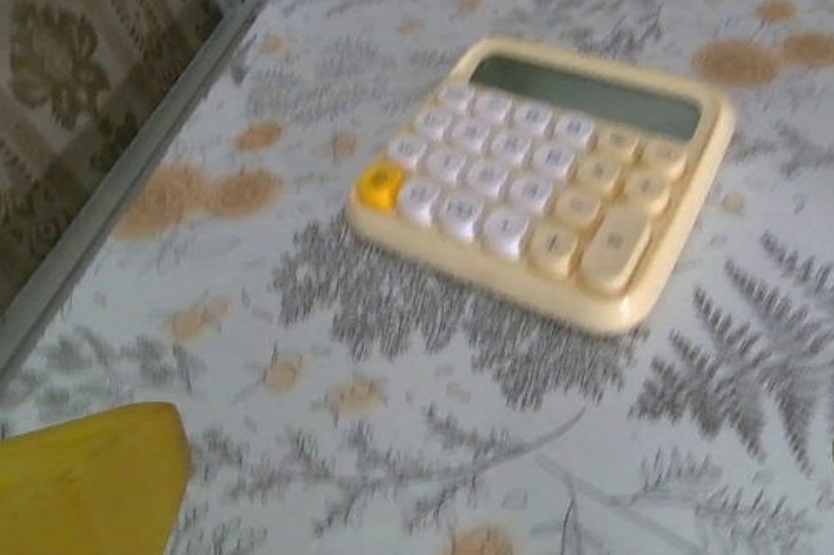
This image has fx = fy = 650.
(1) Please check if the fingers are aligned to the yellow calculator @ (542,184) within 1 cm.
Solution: no
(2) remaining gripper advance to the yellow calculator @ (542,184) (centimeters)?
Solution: roughly 14.9 cm
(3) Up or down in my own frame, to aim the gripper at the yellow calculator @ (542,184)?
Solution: down
